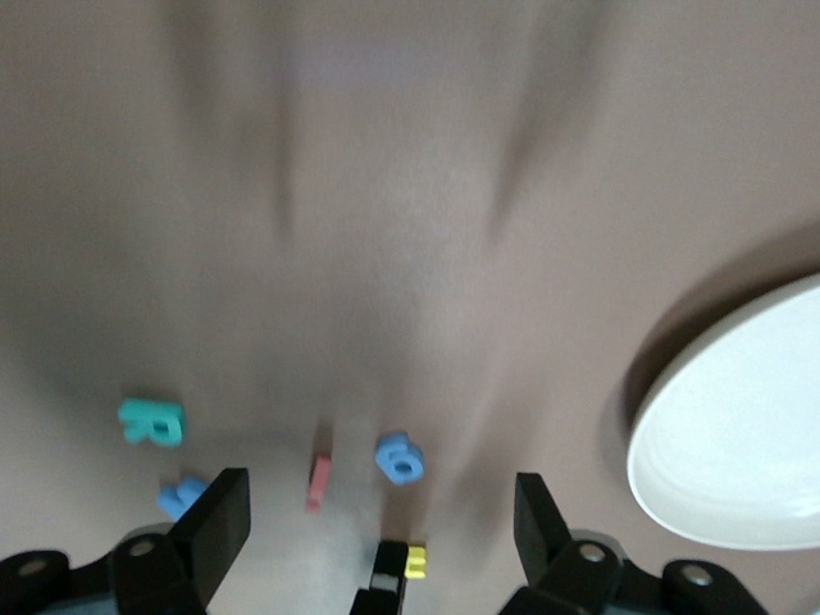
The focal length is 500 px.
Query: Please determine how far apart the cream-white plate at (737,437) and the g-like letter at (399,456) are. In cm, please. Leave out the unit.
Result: 18.7
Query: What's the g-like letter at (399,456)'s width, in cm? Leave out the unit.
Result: 2.6
